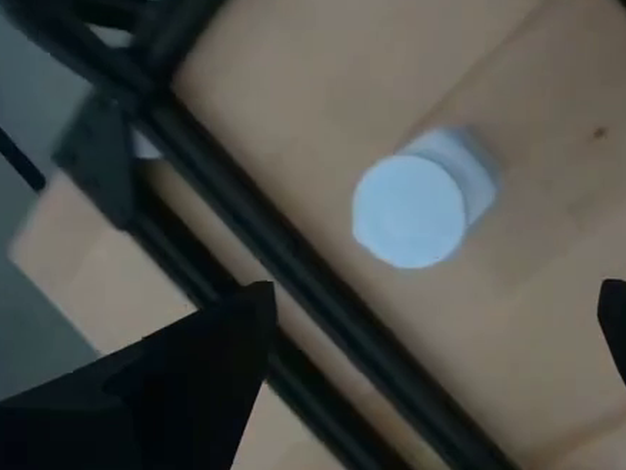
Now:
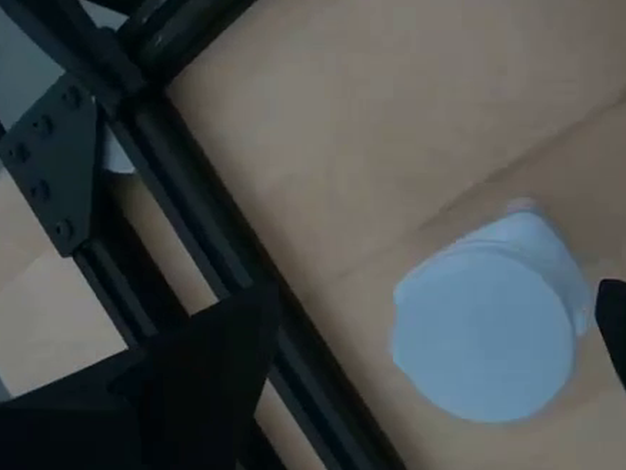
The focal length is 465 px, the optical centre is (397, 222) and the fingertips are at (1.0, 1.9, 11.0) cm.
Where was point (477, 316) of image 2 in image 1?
[405, 200]
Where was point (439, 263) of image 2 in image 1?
[379, 169]
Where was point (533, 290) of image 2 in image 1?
[436, 176]
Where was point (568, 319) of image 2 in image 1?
[460, 192]
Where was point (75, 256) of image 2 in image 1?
[129, 229]
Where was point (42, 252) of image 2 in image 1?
[102, 232]
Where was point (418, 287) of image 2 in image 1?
[364, 189]
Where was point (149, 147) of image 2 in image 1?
[166, 134]
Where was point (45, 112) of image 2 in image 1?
[84, 122]
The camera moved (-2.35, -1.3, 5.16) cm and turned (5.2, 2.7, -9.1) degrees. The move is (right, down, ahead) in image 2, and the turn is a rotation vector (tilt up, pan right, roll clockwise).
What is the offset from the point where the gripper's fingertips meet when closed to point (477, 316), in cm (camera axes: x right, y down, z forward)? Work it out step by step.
Match in image 1: (405, 200)
Lens distortion: small
Without the rotation = (405, 200) rotated by (-5.2, -2.7, 9.1) degrees = (383, 242)
Parallax in x = 383 - 477 = -94 px
Pixels from centre = 383 - 397 = -14 px
Depth = (focal length × move right - pixels from centre × move ahead) / parallax = (465 × (-2.35) - (-14) × 5.16) / (-94) = (-1092.75 - (-72.24)) / (-94) = -1020.51 / (-94) = 10.9 cm
Right of the camera = (x - centre x) × depth / focal length = (477 - 397) × 10.9 / 465 = 1.9 cm
Down from the camera = (y - centre y) × depth / focal length = (316 - 222) × 10.9 / 465 = 2.2 cm
From the fingertips = (right, down, depth) - fingertips = (1.9, 2.2, 10.9) - (1.0, 1.9, 11.0) = (0.9, 0.3, -0.1) cm
Would closing now pinch that exact spot? yes
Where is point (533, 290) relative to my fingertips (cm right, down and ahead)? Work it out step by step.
Match in image 1: (436, 176)
Lens distortion: small
Without the rotation = (436, 176) rotated by (-5.2, -2.7, 9.1) degrees = (417, 223)
Parallax in x = 417 - 533 = -116 px
Pixels from centre = 417 - 397 = 20 px
Depth = (focal length × move right - pixels from centre × move ahead) / parallax = (465 × (-2.35) - 20 × 5.16) / (-116) = (-1092.75 - 103.2) / (-116) = -1195.95 / (-116) = 10.3 cm
Right of the camera = (x - centre x) × depth / focal length = (533 - 397) × 10.3 / 465 = 3.0 cm
Down from the camera = (y - centre y) × depth / focal length = (290 - 222) × 10.3 / 465 = 1.5 cm
From the fingertips = (right, down, depth) - fingertips = (3.0, 1.5, 10.3) - (1.0, 1.9, 11.0) = (2.0, -0.4, -0.7) cm
Would closing now pinch that exact spot? maybe
